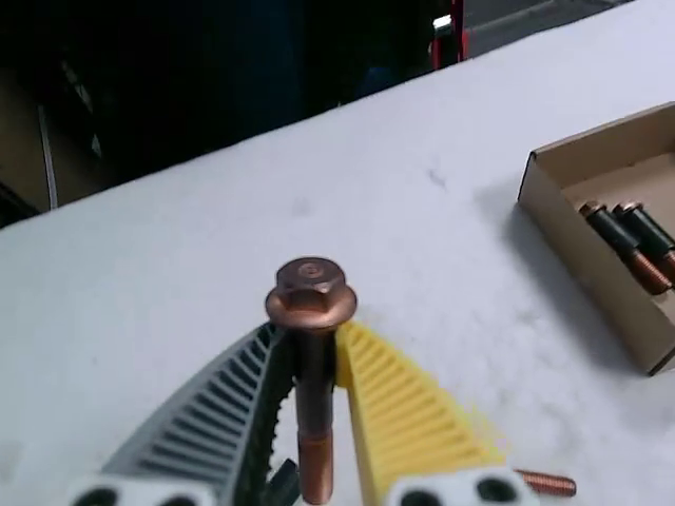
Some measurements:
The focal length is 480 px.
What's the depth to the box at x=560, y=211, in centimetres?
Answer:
31 centimetres
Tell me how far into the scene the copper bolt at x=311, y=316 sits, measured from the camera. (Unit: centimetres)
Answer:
11 centimetres
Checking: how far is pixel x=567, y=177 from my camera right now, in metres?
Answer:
0.34 metres
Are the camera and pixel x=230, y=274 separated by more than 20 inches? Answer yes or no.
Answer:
no
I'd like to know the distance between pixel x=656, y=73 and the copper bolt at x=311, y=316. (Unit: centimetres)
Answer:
46 centimetres
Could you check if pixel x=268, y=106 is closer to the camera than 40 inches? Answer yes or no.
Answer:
yes
